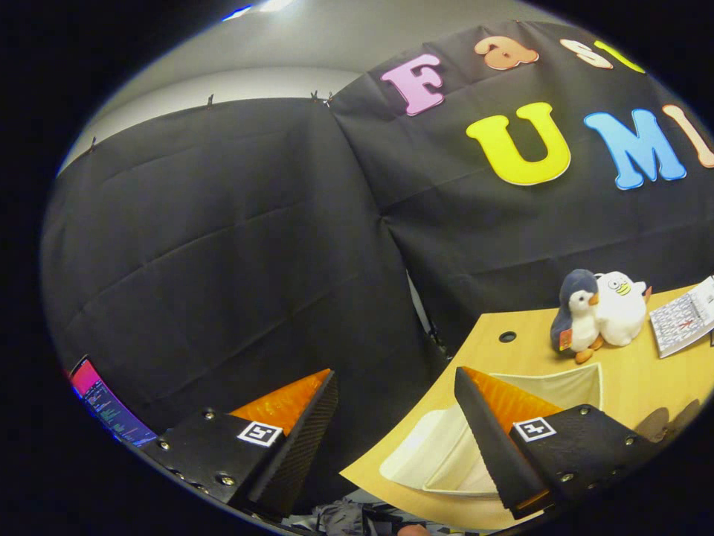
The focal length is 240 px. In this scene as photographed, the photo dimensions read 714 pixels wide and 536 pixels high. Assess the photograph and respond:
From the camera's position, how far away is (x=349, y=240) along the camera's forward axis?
87.8cm

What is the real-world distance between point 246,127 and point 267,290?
686mm

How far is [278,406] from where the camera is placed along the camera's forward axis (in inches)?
3.75

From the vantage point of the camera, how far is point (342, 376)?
776 millimetres

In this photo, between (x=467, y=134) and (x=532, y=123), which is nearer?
(x=532, y=123)

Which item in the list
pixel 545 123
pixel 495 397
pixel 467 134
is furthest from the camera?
pixel 467 134

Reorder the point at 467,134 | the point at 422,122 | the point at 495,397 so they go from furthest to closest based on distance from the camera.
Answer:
the point at 422,122 → the point at 467,134 → the point at 495,397

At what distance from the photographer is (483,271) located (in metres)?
0.807

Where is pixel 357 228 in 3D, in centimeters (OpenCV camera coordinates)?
(-0.1, -17.1, 90.6)

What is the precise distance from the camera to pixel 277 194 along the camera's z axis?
0.746 metres

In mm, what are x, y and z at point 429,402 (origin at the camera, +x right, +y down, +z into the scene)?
(178, 407, 531)

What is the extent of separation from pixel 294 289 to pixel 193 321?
0.334 meters

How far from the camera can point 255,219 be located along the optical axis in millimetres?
695

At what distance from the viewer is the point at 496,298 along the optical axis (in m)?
0.804

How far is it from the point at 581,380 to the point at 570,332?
208 millimetres

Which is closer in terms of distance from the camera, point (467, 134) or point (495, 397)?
point (495, 397)

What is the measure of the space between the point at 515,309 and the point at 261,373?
906mm

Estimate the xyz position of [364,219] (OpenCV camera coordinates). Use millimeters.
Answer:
(27, -213, 931)

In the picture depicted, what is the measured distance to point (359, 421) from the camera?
75.9 centimetres

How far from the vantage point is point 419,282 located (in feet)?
3.376

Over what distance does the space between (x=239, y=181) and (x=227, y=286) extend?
37.4 centimetres

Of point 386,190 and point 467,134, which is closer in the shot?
point 467,134

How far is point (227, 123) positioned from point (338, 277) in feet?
2.638
